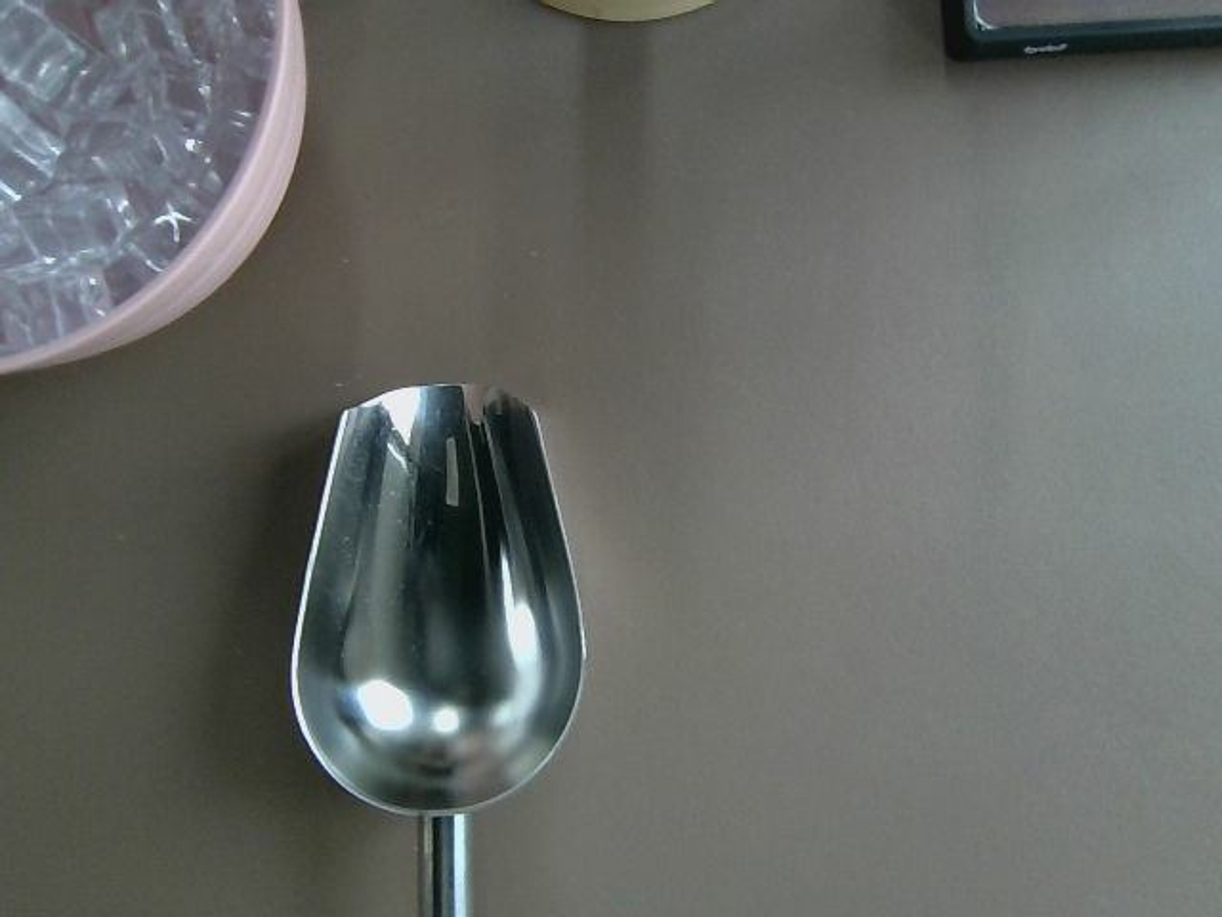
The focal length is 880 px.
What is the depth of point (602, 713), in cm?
32.9
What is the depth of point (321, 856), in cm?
32.6
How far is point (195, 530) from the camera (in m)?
0.329
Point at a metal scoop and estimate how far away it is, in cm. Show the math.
Location: (440, 648)
Edge pixels: (412, 813), (483, 389)
Size in the image = sqrt((483 - 412)^2 + (813 - 389)^2) = 430 px
Real size ≈ 14.4 cm
Distance = focal length * real size / size in the image = 880 * 14.4 / 430 = 29.5 cm
